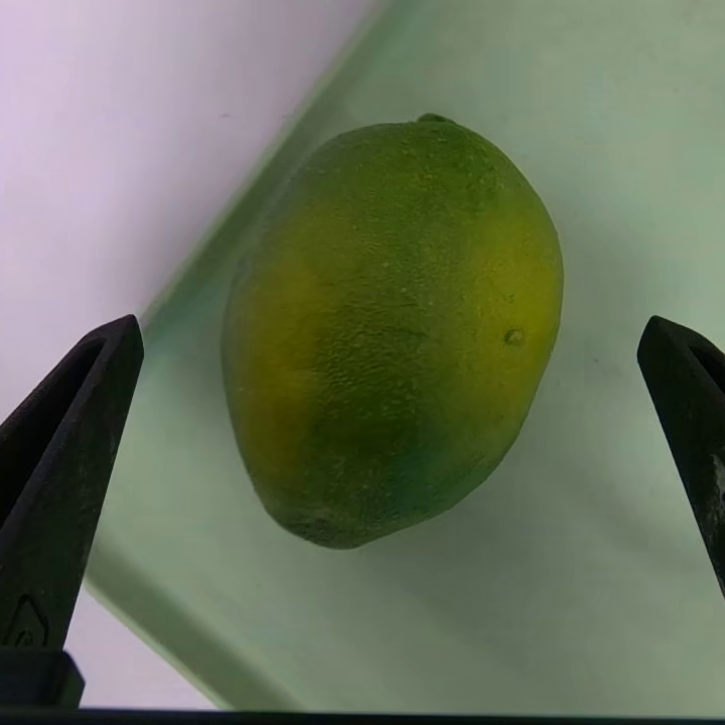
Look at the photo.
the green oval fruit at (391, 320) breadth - 57 millimetres
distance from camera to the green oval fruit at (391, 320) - 105 millimetres
